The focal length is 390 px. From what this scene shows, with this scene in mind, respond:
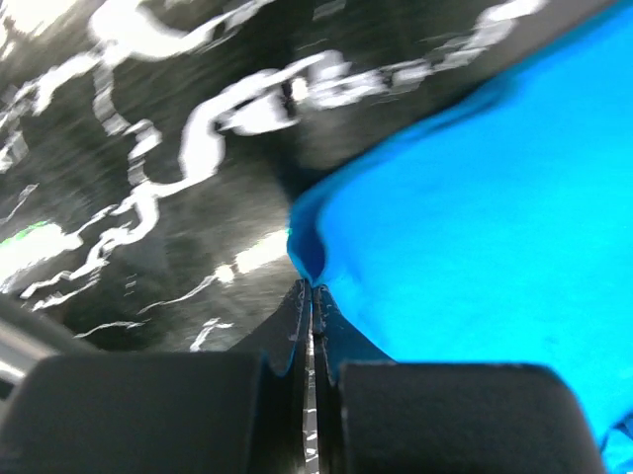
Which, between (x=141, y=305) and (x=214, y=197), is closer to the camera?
(x=214, y=197)

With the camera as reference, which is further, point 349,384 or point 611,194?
point 611,194

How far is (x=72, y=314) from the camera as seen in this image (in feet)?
0.627

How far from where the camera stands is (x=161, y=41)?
0.416 ft

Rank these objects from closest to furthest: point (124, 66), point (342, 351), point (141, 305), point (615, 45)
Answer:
1. point (342, 351)
2. point (124, 66)
3. point (615, 45)
4. point (141, 305)

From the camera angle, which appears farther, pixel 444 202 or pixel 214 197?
pixel 444 202

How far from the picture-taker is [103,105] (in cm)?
13.5

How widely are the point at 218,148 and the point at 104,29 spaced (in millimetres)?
52

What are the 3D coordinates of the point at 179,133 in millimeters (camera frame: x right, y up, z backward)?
(-53, 41, -146)

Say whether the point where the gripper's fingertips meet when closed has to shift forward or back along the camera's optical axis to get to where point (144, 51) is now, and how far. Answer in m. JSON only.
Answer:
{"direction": "back", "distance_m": 0.022}

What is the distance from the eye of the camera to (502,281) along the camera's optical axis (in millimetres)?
232

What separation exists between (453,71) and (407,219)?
0.230 ft

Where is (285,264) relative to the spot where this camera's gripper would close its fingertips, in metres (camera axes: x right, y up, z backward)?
(-0.015, 0.007, -0.047)

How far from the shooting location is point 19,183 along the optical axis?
0.482ft

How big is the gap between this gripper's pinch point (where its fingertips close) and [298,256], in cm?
4.4

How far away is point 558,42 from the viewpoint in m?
0.151

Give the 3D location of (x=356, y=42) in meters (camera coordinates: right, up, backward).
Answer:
(0.014, 0.071, -0.138)

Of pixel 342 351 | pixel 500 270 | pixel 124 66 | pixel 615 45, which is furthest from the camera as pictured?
pixel 500 270

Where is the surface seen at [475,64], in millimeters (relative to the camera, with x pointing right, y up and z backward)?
(62, 70, -151)

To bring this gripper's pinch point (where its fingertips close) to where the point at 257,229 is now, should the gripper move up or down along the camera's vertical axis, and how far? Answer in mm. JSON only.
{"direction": "up", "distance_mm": 24}

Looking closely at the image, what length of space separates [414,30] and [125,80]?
0.104 metres

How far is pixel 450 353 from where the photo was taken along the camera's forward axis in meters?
0.268

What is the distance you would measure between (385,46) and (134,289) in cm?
15.7

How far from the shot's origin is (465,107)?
160mm

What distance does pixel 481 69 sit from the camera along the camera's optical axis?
15.3 cm

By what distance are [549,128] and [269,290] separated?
6.09 inches
